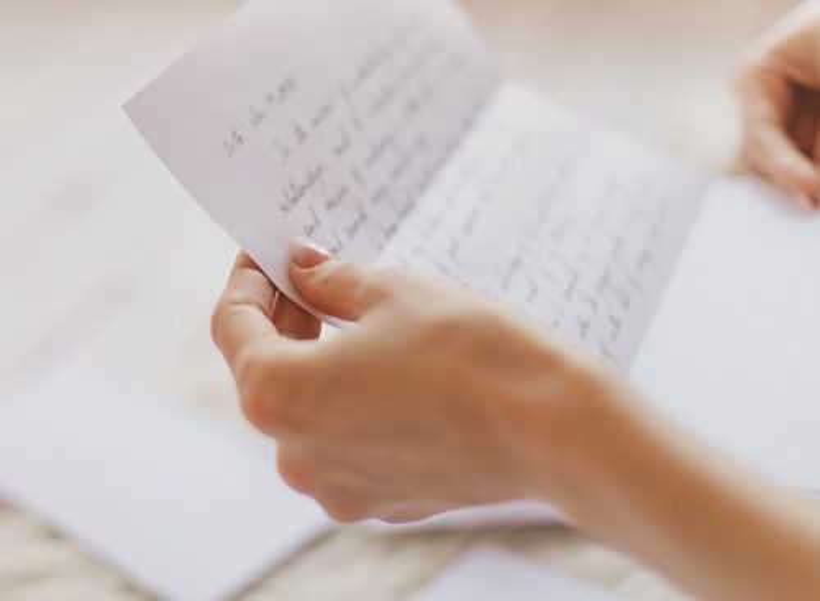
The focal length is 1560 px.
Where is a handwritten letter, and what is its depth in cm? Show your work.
Location: (556, 224)
Opposite edges: (432, 188), (678, 253)
Apparent size = sqrt((678 - 432)^2 + (253 - 188)^2) = 254 px
Real size: about 9.5 cm
Depth = focal length * real size / apparent size = 1560 * 9.5 / 254 = 58.3 cm
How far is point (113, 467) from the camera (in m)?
0.647
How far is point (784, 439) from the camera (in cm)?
52.3
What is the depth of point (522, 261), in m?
0.549
